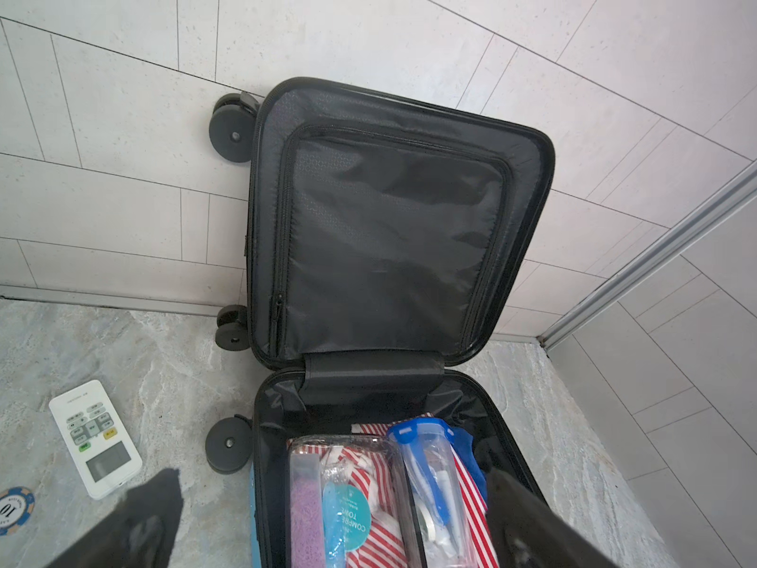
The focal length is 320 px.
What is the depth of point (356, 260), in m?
0.417
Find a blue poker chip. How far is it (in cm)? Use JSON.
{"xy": [9, 510], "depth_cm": 32.6}
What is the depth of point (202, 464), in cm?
40.6
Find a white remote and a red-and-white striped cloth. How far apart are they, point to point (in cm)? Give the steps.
White remote: pixel (97, 439), depth ≈ 37.4 cm
Red-and-white striped cloth: pixel (476, 507), depth ≈ 40.3 cm
Difference in the image plane ≈ 46.8 cm
Depth difference = 40.3 − 37.4 = 2.9 cm
Distance = √(difference in the image plane² + depth difference²) = √(46.8² + 2.9²) = 46.9 cm
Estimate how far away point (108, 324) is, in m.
0.480
